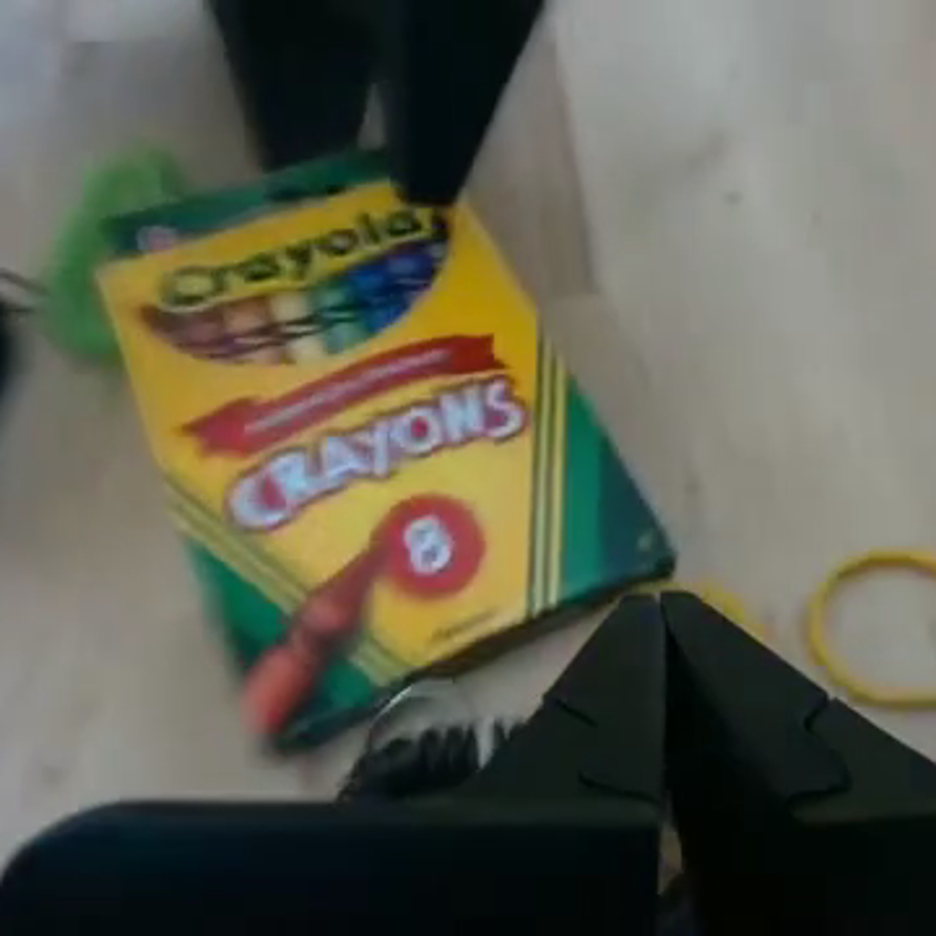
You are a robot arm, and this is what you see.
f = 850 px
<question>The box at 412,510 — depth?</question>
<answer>5.4 in or so.</answer>
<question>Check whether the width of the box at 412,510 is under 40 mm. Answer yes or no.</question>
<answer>No.</answer>
